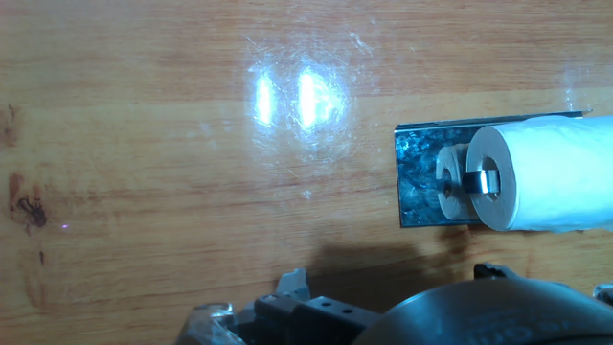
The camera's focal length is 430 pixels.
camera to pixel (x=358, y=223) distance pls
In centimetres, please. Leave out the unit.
42.7
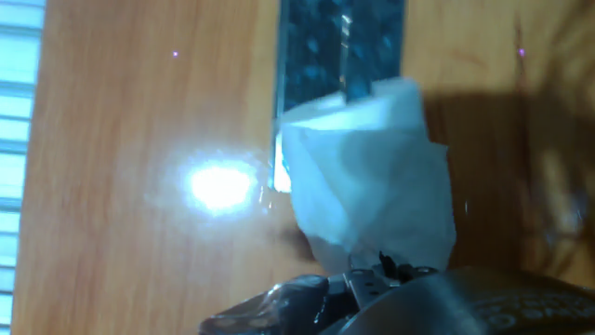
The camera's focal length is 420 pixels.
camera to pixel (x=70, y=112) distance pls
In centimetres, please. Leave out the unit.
32.8
